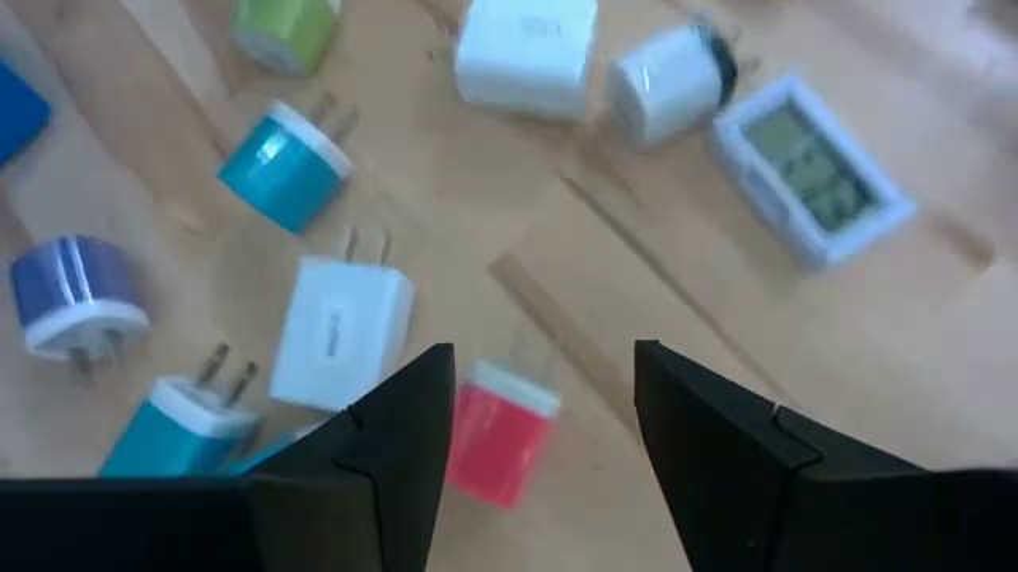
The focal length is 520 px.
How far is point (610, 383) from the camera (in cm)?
17.4
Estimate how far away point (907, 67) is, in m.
0.190
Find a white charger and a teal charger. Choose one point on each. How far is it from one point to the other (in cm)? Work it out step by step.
White charger: at (352, 304), depth ≈ 16.4 cm
Teal charger: at (288, 167), depth ≈ 17.6 cm
Gap across the image ≈ 5.2 cm
Depth gap = 17.6 − 16.4 = 1.2 cm
Distance = √(gap across the image² + depth gap²) = √(5.2² + 1.2²) = 5.3 cm
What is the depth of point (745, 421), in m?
0.069
